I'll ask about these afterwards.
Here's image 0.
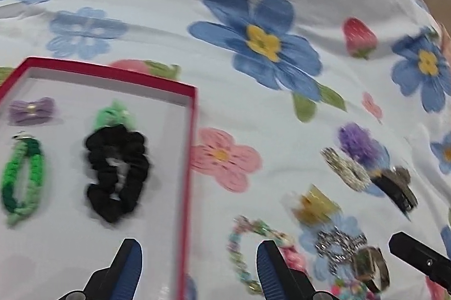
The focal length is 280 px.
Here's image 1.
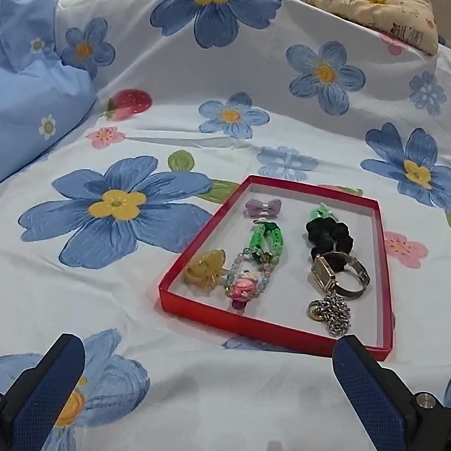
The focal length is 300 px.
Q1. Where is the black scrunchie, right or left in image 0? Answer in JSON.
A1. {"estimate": "left"}

